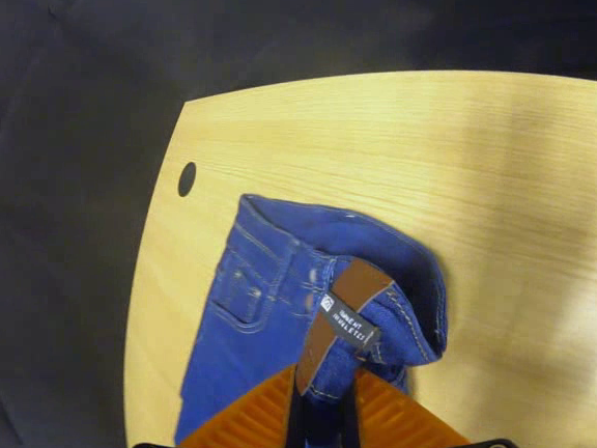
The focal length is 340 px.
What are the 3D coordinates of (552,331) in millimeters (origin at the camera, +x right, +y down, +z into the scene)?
(139, 67, 133)

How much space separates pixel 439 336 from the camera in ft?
0.570

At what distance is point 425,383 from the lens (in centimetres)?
17.9

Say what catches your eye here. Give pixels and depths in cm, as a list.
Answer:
- table [531,211]: 15.8 cm
- back pocket [247,288]: 29.7 cm

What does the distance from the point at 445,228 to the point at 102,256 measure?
1.863 ft

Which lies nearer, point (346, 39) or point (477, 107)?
point (477, 107)

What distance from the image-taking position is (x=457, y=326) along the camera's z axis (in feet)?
0.576

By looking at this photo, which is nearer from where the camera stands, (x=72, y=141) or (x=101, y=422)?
(x=72, y=141)

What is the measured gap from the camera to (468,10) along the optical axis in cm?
43.1

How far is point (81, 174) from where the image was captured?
18.31 inches

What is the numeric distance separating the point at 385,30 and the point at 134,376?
938mm

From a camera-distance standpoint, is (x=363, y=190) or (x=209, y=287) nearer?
(x=363, y=190)

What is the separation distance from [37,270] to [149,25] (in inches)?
19.95

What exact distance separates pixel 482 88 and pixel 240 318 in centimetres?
29.7

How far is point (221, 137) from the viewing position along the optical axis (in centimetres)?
43.0

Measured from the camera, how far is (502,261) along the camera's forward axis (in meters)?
0.165

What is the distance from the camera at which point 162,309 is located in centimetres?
47.0

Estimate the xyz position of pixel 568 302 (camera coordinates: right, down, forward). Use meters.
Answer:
(0.145, 0.048, 0.130)
